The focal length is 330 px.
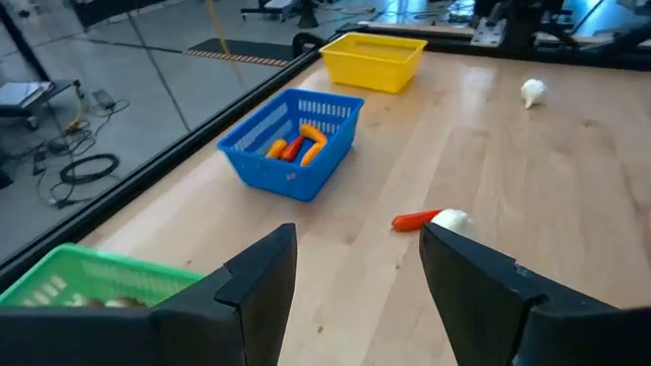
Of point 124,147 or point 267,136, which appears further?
point 124,147

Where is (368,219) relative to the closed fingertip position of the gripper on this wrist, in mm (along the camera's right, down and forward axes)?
(30, 13, 218)

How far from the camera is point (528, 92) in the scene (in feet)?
1.55

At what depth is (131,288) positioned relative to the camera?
245mm

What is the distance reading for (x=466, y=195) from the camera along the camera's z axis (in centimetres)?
34.5

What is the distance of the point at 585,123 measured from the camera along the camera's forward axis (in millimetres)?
435

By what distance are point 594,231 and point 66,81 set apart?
3669 mm

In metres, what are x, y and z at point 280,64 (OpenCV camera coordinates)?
(-0.422, -1.079, 2.907)

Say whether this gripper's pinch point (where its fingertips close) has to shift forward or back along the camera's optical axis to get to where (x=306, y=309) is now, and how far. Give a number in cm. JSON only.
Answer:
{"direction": "forward", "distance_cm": 14.8}

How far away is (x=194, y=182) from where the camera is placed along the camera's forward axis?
0.39 meters

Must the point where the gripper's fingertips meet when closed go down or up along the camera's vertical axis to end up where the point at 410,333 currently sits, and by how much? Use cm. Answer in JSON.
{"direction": "down", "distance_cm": 8.8}

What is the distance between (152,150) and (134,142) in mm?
194

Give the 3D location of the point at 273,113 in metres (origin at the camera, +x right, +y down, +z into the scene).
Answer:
(-0.069, -0.093, 0.417)

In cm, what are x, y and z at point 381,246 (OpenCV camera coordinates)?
(4.9, 5.5, 30.1)

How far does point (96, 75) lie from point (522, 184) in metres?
3.77

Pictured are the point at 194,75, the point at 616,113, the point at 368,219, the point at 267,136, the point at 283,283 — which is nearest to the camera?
the point at 283,283

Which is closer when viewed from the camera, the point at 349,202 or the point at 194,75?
the point at 349,202

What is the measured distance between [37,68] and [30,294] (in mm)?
3693

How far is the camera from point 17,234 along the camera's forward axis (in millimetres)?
1519

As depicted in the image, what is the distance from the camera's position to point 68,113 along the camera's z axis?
248.3 cm

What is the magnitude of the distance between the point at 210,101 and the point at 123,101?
2.427ft

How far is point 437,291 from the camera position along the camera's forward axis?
9.2cm

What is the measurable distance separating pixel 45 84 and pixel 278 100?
312.6 centimetres

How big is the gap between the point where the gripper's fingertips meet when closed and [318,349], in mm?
158

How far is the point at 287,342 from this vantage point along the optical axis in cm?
23.9

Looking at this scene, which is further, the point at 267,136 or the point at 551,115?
the point at 551,115

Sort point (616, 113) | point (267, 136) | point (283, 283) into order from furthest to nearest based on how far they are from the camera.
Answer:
point (616, 113) → point (267, 136) → point (283, 283)
